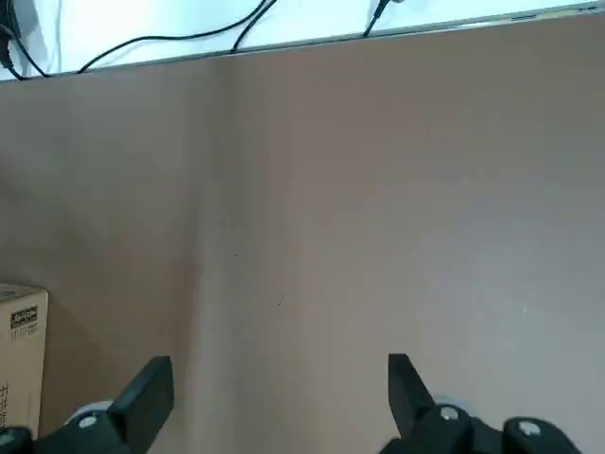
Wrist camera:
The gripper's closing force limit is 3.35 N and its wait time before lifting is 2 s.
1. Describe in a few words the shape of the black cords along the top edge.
Long, thin and curved
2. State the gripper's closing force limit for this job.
The gripper's closing force limit is 3.35 N.
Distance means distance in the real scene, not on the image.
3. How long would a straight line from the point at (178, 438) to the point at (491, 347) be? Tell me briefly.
roughly 51.3 cm
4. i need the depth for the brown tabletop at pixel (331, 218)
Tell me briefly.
Approximately 55.5 cm.
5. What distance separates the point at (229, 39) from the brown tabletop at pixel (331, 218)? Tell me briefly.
Straight line: 31.3 cm.
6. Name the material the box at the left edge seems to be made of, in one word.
Cardboard
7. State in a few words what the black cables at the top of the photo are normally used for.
Carrying power or data
